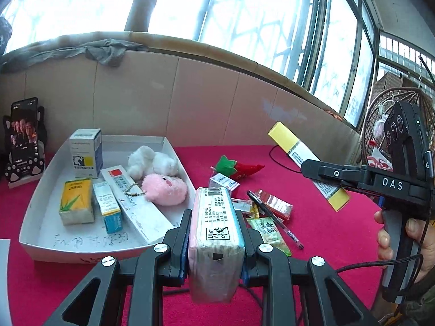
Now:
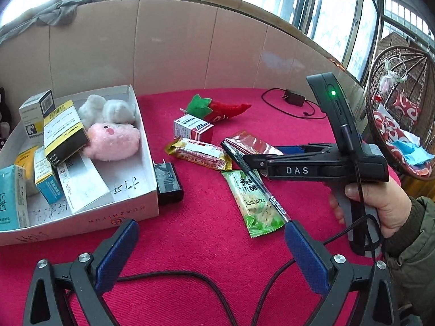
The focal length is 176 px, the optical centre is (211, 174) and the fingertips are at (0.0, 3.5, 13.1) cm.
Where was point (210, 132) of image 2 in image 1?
[238, 189]
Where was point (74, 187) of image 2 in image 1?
[143, 223]
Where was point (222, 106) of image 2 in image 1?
[243, 166]
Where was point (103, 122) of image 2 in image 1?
[159, 173]
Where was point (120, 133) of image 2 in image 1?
[176, 186]
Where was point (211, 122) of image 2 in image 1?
[236, 179]
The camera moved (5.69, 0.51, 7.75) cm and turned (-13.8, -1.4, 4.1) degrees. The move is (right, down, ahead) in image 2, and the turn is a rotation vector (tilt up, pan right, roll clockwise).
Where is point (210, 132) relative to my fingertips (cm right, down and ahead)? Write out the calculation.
In image 1: (238, 189)
Lens distortion: small
Corrected for the turn = (238, 189) rotated by (13.8, 1.4, -4.1) degrees = (242, 144)
Shift in x = 242 - 210 = 32 px
Pixels from centre = 242 - 211 = 31 px
Depth = (focal length * move right - pixels from centre * move ahead) / shift = (176 * 5.69 - 31 * 7.75) / 32 = (1001.44 - 240.25) / 32 = 761.19 / 32 = 23.8 cm
Right of the camera ≈ -0.1 cm
Down from the camera ≈ -5.9 cm
From the fingertips = (right, down, depth) - fingertips = (-0.1, -5.9, 23.8) - (0.0, 3.5, 13.1) = (-0.1, -9.4, 10.7) cm
Between the fingers? no
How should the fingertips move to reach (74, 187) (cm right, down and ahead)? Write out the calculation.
In image 1: (143, 223)
Lens distortion: too large to triangulate
Estimated depth ≈ 13.0 cm
Right of the camera ≈ -13.2 cm
Down from the camera ≈ 1.2 cm
From the fingertips = (right, down, depth) - fingertips = (-13.2, 1.2, 13.0) - (0.0, 3.5, 13.1) = (-13.2, -2.3, -0.1) cm
Between the fingers? no
